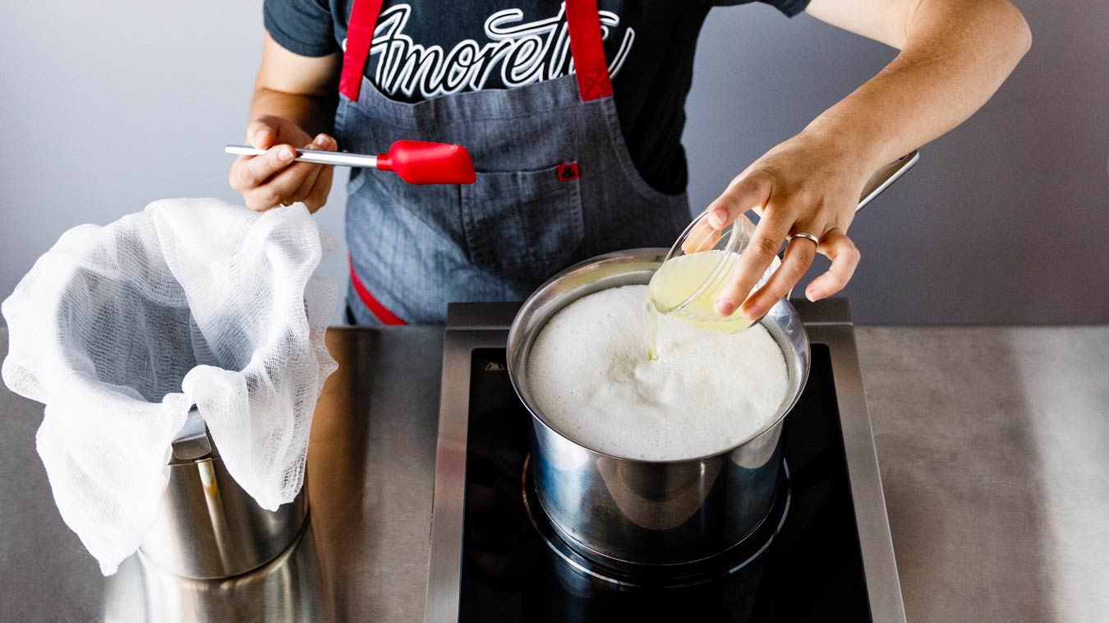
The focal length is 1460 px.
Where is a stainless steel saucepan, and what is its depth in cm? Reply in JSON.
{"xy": [648, 489], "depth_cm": 103.5}
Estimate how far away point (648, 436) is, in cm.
105.1
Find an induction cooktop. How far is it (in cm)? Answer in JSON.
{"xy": [744, 583], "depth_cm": 110.4}
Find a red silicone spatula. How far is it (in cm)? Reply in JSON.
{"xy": [393, 161], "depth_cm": 124.0}
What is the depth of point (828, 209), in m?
1.137
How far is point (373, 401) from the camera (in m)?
1.272
